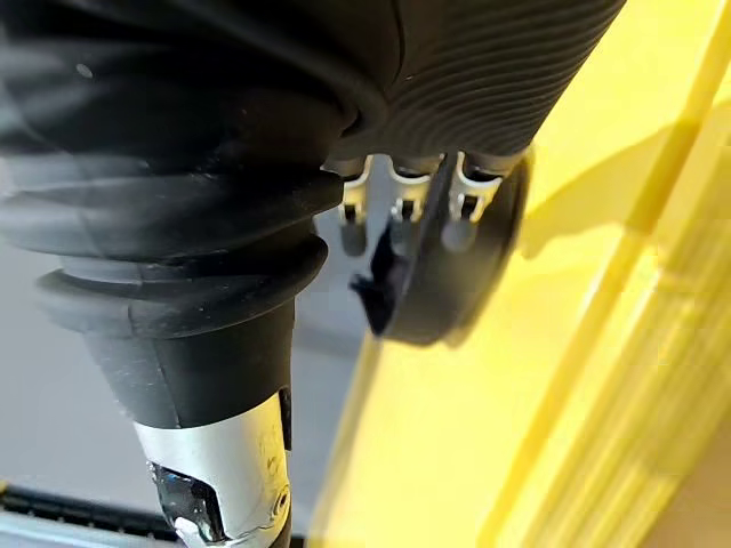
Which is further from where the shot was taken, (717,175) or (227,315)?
(717,175)

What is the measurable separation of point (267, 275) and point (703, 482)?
23.8 centimetres

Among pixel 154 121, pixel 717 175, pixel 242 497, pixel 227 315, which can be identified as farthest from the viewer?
pixel 717 175

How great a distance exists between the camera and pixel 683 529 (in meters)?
0.172

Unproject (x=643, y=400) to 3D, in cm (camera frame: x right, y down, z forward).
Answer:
(14.0, 5.4, 16.5)

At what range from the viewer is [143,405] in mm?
75

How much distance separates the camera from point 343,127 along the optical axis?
2.56 inches

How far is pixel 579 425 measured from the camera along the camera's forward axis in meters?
0.182

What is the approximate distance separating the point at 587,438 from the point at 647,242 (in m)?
0.104

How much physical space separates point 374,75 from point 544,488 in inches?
9.10

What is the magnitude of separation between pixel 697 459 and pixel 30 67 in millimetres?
270

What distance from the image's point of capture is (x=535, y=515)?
0.202 metres

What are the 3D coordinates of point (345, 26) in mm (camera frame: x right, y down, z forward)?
(-1, -36, 47)

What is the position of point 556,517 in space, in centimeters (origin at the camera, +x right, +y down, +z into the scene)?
(11.5, 13.0, 19.4)

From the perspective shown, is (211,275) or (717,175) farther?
(717,175)

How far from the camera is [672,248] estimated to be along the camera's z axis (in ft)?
0.493

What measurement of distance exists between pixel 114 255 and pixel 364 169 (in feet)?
0.309

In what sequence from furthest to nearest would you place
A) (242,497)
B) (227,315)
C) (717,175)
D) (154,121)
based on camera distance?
(717,175) > (242,497) > (227,315) > (154,121)

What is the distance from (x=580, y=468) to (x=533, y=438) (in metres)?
0.028

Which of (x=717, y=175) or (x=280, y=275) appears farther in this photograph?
(x=717, y=175)

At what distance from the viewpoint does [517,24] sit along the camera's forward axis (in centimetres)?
5.4

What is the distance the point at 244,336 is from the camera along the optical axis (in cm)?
7.3

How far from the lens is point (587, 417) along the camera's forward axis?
0.583 feet
